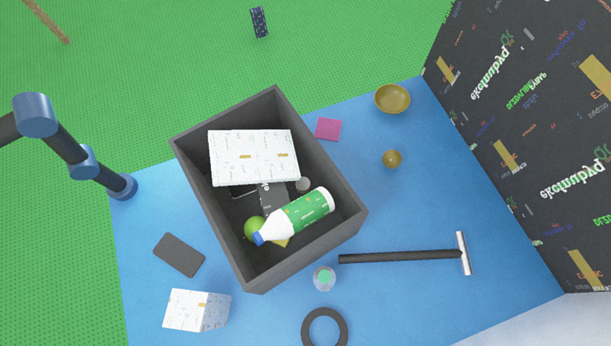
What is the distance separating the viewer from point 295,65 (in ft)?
7.012

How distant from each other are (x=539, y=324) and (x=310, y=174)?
0.628m

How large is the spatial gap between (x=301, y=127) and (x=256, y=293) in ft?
1.305

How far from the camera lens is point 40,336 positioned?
1.546m

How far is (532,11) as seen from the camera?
24.61 inches

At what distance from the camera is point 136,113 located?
2.036m

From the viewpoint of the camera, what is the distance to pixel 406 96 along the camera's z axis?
3.304ft

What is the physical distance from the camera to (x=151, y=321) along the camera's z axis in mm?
802

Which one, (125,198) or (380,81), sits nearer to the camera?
(125,198)

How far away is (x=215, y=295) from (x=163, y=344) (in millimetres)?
244

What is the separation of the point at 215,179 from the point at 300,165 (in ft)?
1.051

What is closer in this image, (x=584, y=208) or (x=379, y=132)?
(x=584, y=208)

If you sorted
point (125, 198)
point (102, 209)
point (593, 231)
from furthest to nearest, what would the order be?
point (102, 209)
point (125, 198)
point (593, 231)

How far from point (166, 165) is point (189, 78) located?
136.3cm

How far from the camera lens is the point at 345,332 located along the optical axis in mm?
754

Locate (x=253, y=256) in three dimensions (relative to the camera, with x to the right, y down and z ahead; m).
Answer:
(-0.139, 0.225, 0.852)

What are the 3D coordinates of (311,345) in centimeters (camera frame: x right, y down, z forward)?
(1.4, 40.8, 74.6)

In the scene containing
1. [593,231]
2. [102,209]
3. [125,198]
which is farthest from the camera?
[102,209]

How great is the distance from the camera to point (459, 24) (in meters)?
0.825

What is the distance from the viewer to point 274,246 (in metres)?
0.860

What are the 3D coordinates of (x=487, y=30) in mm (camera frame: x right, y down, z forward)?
(430, -337, 746)

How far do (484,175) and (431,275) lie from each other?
1.113ft
